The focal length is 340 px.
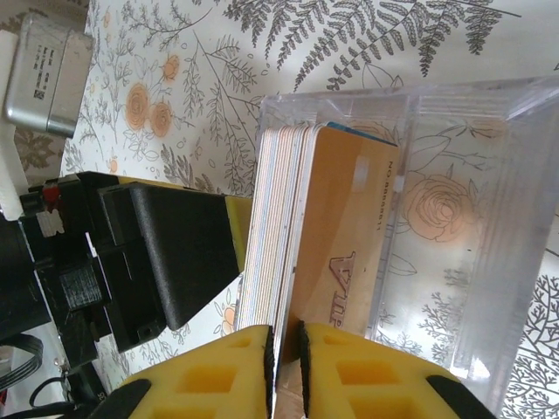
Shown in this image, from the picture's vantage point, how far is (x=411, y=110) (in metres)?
0.14

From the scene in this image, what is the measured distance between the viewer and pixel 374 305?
6.19 inches

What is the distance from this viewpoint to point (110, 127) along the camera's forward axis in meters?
0.32

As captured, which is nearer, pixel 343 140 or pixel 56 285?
pixel 343 140

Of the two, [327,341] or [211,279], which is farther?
[211,279]

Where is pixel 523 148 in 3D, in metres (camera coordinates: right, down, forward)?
(0.085, -0.021, 0.119)

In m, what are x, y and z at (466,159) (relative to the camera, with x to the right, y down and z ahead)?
(0.071, -0.019, 0.131)

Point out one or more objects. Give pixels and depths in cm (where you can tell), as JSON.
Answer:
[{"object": "credit cards", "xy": [275, 227], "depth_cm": 9.3}, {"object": "gold VIP card", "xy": [345, 236], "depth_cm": 10.6}, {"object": "clear plastic box", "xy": [454, 218]}]

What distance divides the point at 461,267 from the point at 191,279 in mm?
108

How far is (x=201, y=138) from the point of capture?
0.23 metres

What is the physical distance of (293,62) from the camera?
0.18 metres

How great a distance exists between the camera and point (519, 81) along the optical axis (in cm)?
11.9

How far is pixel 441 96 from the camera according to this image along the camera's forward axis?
0.447ft

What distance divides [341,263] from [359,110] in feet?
0.28

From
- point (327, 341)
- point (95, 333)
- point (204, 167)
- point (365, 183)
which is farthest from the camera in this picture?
point (204, 167)

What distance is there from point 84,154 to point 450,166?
36.4 cm

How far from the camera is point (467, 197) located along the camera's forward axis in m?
0.13

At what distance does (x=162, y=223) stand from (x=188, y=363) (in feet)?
0.23
